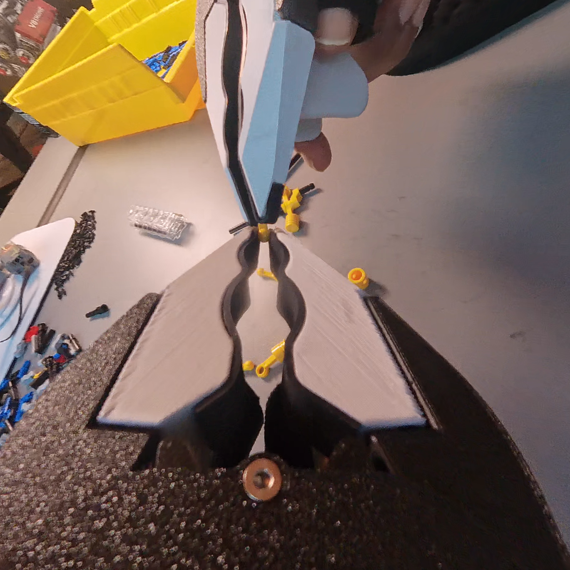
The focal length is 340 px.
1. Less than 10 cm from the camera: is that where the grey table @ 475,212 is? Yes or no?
No.
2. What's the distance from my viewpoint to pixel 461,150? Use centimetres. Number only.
20.8
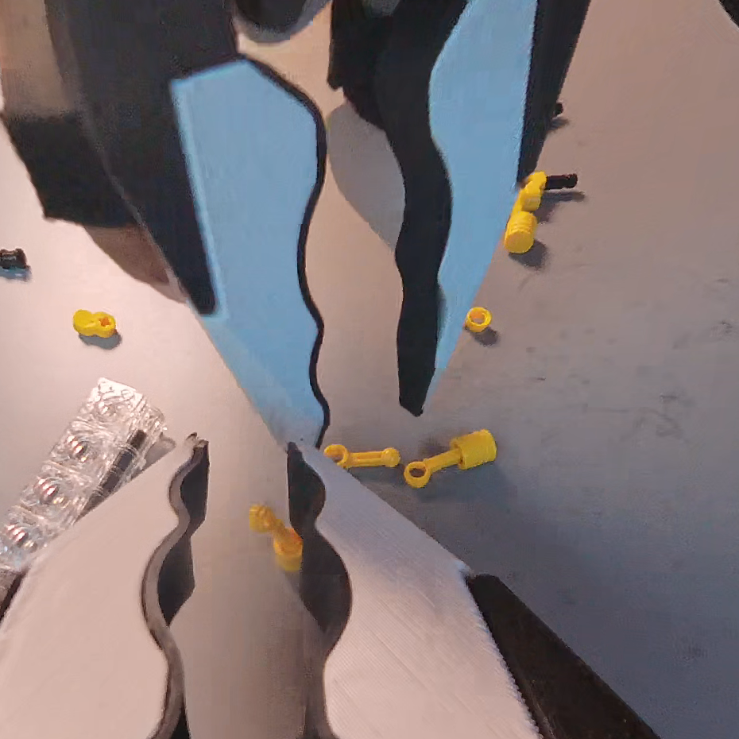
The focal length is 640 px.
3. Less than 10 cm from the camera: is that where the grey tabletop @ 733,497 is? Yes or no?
No.
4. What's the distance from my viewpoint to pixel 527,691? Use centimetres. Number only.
7.5
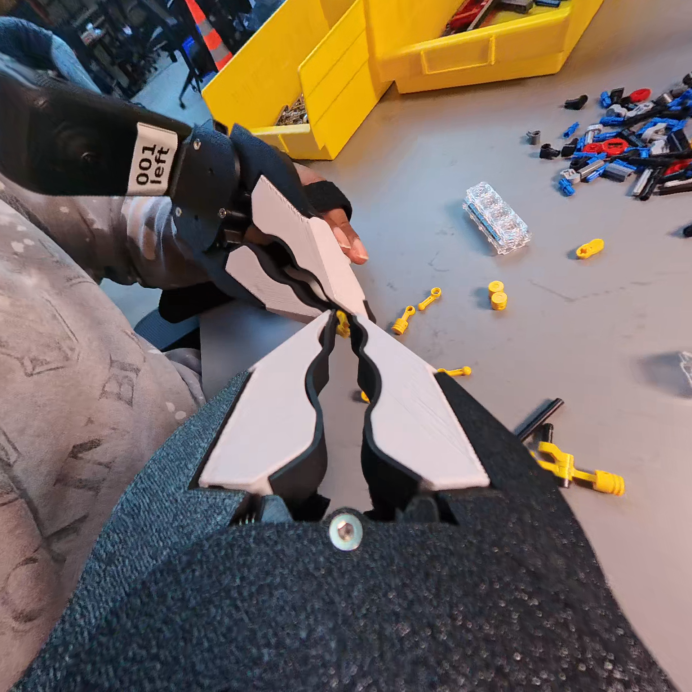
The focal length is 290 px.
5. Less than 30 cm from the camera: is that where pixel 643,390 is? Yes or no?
Yes.
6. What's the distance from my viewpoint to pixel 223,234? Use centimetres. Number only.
18.4
